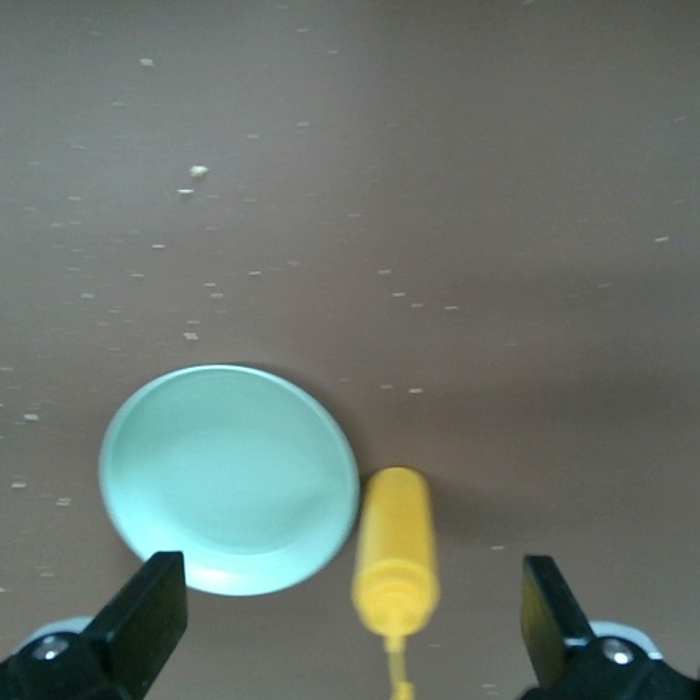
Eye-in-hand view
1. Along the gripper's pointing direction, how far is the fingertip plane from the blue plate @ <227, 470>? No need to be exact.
About 12 inches along the axis.
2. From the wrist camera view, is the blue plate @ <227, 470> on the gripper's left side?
yes
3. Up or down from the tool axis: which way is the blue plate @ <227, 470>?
Shift down.
